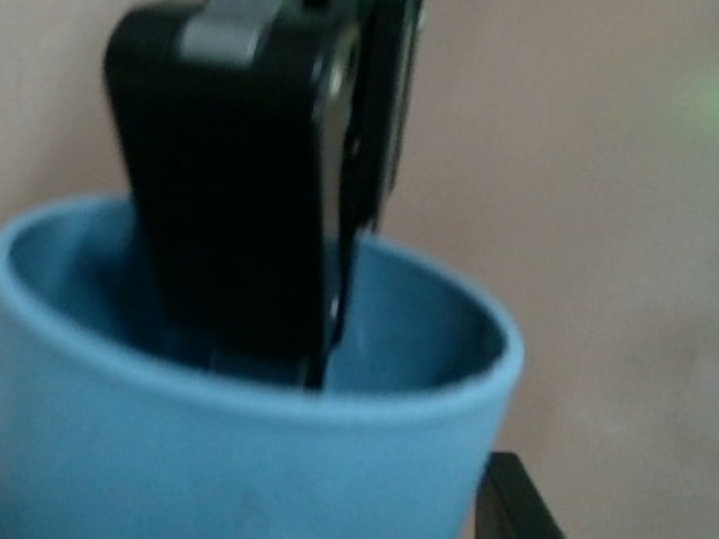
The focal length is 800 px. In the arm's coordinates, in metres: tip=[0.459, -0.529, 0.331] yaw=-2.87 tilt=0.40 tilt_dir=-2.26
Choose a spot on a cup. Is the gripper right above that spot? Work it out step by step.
Cup: pixel (230, 521)
Going straight down, the gripper lands at: (245, 499)
Gap right in the image ~ -0.019 m
Gap up in the image ~ 0.011 m (measured in the arm's xy plane; from this camera angle, the point appears below the landing spot)
Image right, in the arm's axes = (cos(yaw), sin(yaw)) = (cos(-2.87), sin(-2.87)) = (-0.963, -0.268)
Image up, in the arm's axes = (-sin(yaw), cos(yaw)) = (0.268, -0.963)
Move = gap right * image right + gap up * image up = -0.019 * (-0.963, -0.268) + 0.011 * (0.268, -0.963) = (0.021, -0.006) m
Goal = tip + move = (0.459, -0.529) + (0.021, -0.006) = (0.480, -0.535) m
Length of the move = sqrt(0.021**2 + (-0.006)**2) = 0.022 m
Lined up (within 0.02 m)? 0.022 >= 0.02, so no
